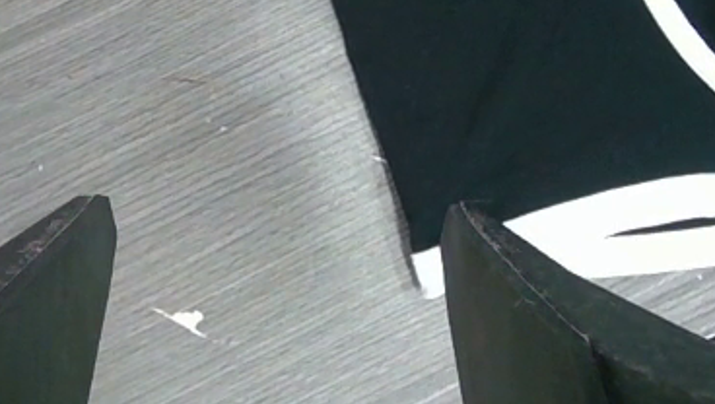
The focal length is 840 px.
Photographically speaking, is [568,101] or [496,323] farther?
[568,101]

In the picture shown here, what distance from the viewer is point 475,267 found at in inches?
4.91

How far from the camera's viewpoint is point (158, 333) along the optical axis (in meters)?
0.331

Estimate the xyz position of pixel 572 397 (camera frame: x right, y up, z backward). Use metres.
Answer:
(0.020, -0.018, -0.085)

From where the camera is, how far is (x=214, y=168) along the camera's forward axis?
32.5cm

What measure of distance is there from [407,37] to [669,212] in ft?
0.408

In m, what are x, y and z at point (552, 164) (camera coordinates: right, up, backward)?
(0.075, 0.015, -0.334)

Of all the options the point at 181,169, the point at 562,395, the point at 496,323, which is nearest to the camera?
the point at 562,395

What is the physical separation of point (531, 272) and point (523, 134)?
22.9 cm

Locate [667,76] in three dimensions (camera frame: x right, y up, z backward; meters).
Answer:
(0.120, 0.050, -0.335)

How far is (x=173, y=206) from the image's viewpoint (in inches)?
12.80

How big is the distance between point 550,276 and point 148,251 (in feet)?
0.795

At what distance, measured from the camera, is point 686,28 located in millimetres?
333

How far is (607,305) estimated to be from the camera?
99 millimetres

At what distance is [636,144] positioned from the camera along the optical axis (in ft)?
1.108

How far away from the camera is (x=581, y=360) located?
3.26 inches

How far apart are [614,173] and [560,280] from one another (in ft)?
0.799

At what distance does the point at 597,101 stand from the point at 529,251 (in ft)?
0.767

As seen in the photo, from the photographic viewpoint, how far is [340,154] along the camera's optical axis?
330 mm

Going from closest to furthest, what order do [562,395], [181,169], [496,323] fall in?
[562,395] → [496,323] → [181,169]

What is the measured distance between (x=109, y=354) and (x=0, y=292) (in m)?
0.246

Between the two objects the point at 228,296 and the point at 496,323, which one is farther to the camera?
the point at 228,296

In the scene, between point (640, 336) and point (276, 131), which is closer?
point (640, 336)
